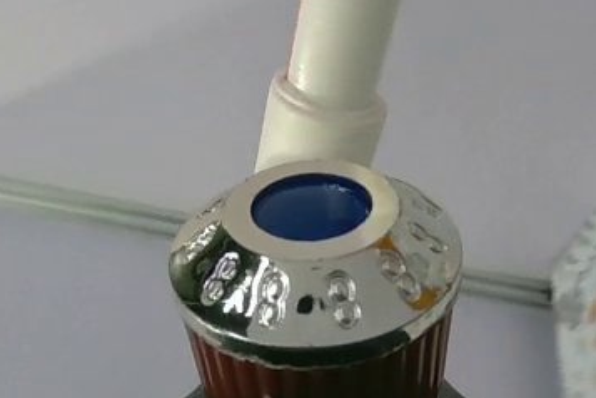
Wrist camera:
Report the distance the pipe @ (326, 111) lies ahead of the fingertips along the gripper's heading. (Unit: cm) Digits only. 5.7
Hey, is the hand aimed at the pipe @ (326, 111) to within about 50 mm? Yes.
